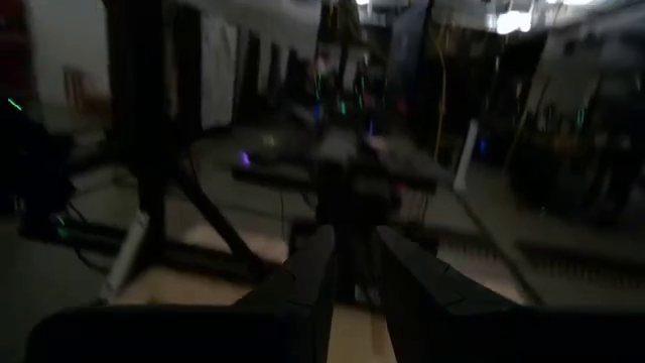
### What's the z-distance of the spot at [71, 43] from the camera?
377.1 centimeters.

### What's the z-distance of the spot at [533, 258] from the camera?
282.8 centimeters.

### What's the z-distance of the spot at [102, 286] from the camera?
54.4 centimeters.

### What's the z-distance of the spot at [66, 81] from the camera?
389.6 centimeters.

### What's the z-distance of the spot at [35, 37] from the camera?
367.9 centimeters.

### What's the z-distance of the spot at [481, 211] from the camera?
380.9 centimeters.

